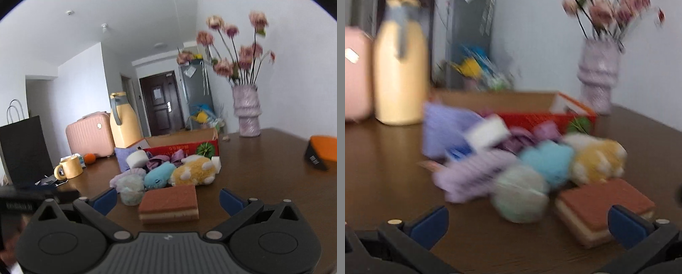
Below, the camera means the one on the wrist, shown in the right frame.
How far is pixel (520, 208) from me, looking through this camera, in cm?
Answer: 26.2 centimeters
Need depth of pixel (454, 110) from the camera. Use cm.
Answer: 38.8 centimeters
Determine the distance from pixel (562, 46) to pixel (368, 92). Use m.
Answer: 1.163 meters
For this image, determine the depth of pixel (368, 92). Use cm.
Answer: 56.8 centimeters
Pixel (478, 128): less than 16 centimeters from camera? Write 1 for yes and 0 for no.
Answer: 0
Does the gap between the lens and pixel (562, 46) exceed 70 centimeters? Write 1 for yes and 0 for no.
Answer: 1
